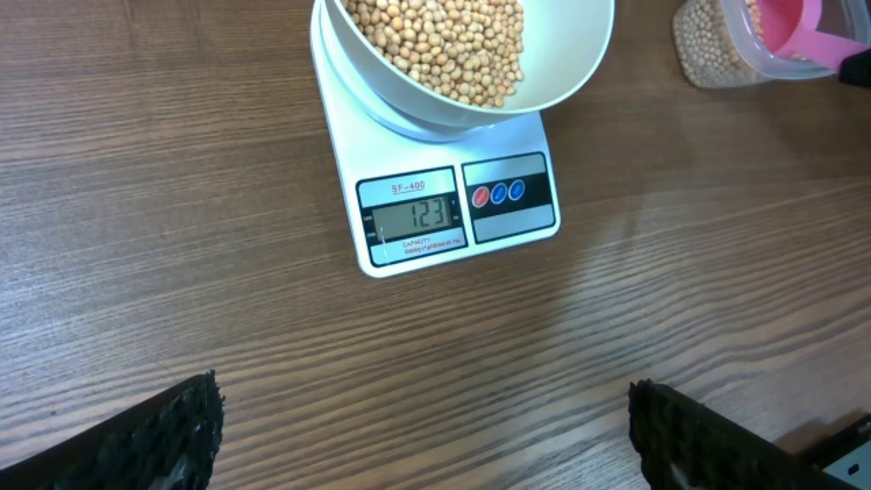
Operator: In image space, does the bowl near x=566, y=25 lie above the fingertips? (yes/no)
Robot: yes
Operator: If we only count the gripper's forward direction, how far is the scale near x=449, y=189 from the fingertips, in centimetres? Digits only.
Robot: 21.0
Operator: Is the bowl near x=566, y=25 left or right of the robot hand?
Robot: right
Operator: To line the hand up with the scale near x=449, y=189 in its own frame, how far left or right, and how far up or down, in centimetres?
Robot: 0.8 right, then 2.4 down
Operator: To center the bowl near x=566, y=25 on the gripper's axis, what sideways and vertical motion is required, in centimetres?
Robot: 8.1 right, then 7.5 up
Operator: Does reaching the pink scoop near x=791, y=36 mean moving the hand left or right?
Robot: right
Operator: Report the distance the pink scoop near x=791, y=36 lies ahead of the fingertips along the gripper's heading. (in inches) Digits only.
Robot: 12.3
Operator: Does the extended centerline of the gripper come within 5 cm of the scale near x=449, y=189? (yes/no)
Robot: yes
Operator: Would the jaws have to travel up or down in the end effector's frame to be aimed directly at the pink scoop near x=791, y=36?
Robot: up
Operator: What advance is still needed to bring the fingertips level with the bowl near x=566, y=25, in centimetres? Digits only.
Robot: 23.8
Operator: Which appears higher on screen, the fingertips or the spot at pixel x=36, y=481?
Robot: the fingertips
